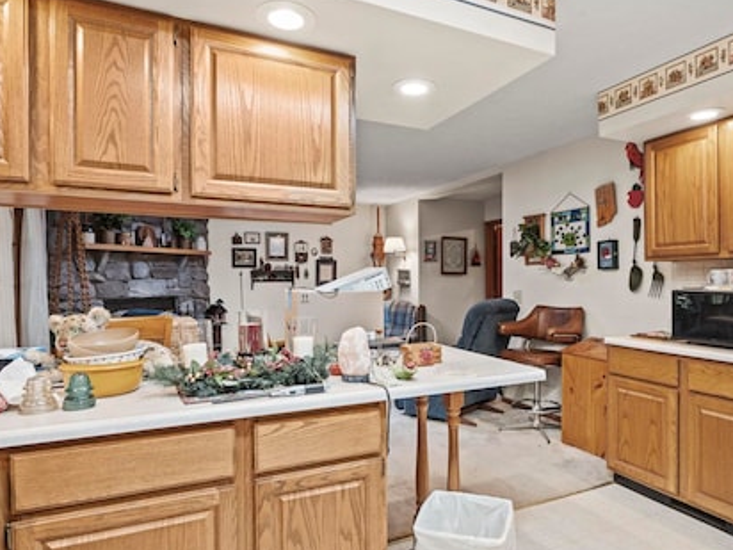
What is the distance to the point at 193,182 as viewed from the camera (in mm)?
1798

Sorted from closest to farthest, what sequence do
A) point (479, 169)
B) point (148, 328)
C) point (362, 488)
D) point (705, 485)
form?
1. point (362, 488)
2. point (705, 485)
3. point (148, 328)
4. point (479, 169)

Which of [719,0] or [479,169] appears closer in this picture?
[719,0]

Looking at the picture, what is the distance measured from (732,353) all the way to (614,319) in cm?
159

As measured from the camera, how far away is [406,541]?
2.47 m

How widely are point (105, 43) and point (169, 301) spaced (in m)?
4.56

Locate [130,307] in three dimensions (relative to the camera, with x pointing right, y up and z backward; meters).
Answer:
(-2.50, -0.34, -5.65)

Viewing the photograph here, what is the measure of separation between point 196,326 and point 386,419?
117 centimetres

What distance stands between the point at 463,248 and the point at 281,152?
5.43 meters

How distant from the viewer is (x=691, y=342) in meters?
2.60

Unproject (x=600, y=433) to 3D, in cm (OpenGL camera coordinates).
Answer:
(161, -108, -337)

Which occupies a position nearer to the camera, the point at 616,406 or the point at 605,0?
the point at 605,0

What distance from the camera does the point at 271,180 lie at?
1.90 m

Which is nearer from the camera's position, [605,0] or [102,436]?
[102,436]

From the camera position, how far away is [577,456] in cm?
342

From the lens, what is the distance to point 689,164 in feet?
9.04

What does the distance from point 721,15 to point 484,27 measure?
1.17m

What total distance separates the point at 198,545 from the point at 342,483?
17.8 inches

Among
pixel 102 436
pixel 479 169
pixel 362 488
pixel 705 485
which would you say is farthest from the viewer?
pixel 479 169

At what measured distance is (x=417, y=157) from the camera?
4.81 metres

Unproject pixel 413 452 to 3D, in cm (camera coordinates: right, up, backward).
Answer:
(34, -126, -359)

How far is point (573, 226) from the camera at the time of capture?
14.0 ft

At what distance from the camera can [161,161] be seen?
1754 millimetres
